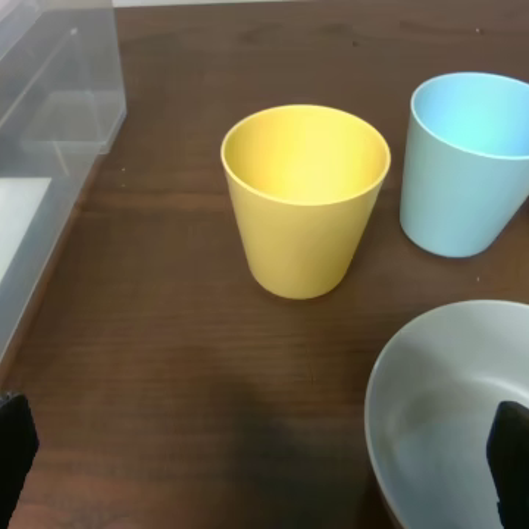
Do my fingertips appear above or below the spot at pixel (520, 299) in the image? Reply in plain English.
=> The fingertips appear below the spot at pixel (520, 299) in the image.
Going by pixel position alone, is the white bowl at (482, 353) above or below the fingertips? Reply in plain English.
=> The white bowl at (482, 353) appears above the fingertips in the image.
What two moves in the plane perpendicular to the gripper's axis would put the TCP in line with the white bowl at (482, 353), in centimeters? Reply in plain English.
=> It's 10 cm to the right and 6 cm down.
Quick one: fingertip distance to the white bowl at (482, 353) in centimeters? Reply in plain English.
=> Distance is 16 cm.
